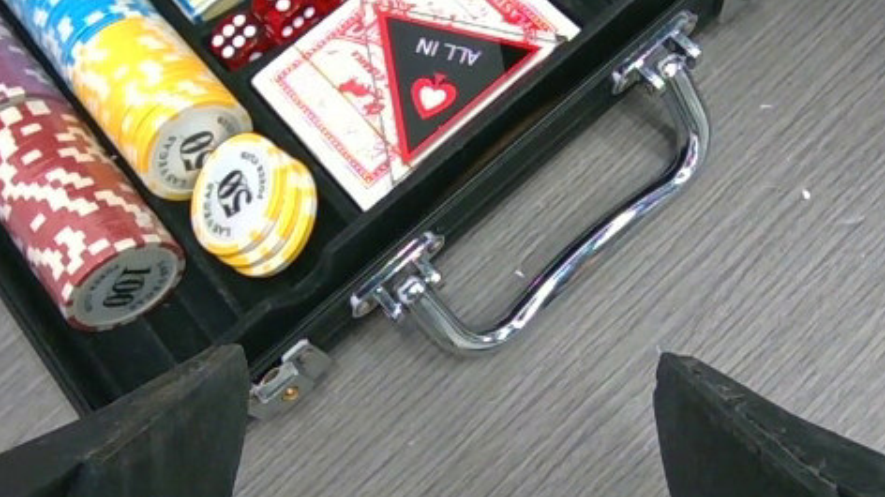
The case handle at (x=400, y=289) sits 0.087 m from the gripper's fingertips.
